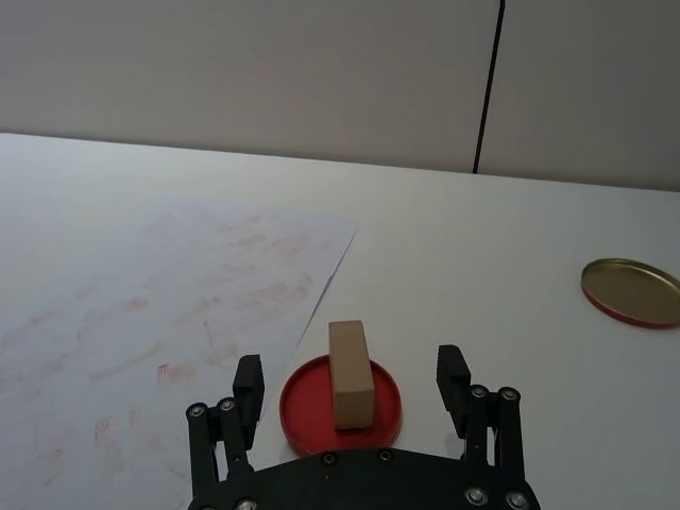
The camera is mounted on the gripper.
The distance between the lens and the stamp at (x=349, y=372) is 19.9 centimetres.
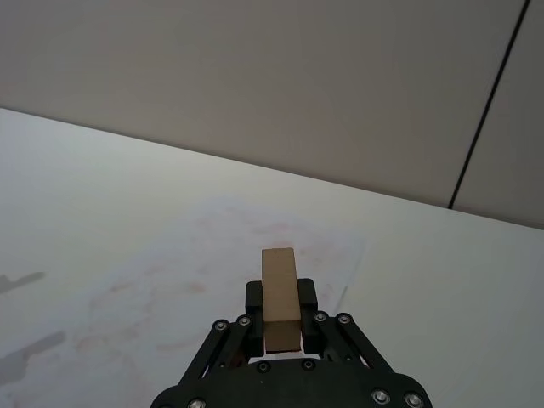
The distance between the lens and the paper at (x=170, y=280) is 31.0 centimetres.
